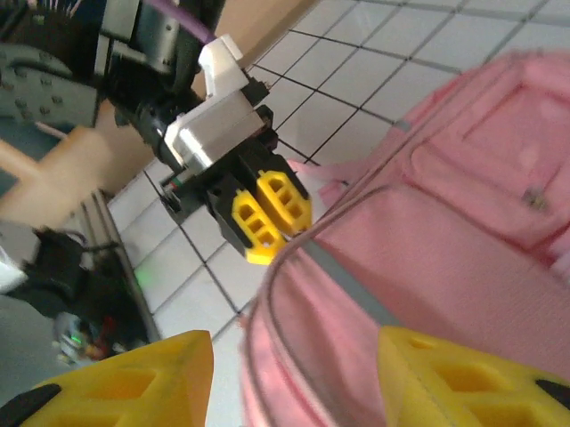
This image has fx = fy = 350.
1. Under 40 inches from the camera, the point at (175, 253)? (Y/N)
Y.
2. Under 10 inches from the camera, the point at (343, 121)? (Y/N)
N.
3. Under 5 inches from the camera, the point at (190, 207)? (Y/N)
N.
4. Under 9 inches from the camera, the point at (478, 44)? (Y/N)
N.
5. Under 4.6 inches from the camera, the point at (532, 94)? (Y/N)
N.
